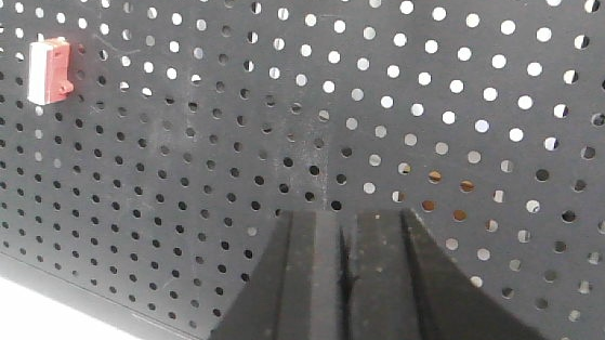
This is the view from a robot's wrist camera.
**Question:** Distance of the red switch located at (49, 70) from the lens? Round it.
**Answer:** Maybe 13 inches.

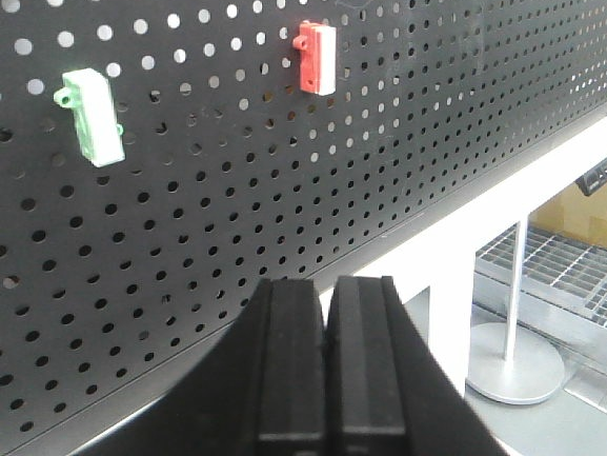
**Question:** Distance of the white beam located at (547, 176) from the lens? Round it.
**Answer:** Maybe 21 inches.

